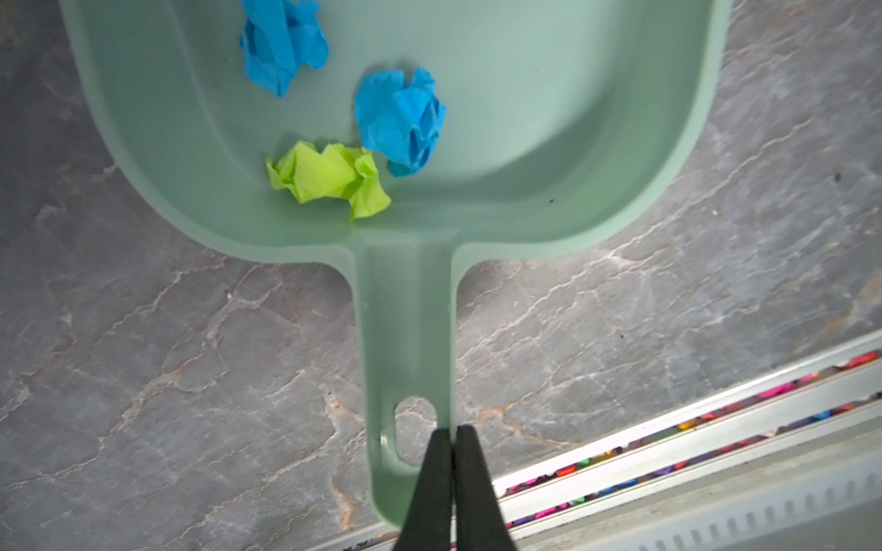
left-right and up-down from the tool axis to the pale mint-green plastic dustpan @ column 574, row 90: right 1.6 in; up 3.6 in
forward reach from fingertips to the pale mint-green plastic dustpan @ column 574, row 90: 1.8 in
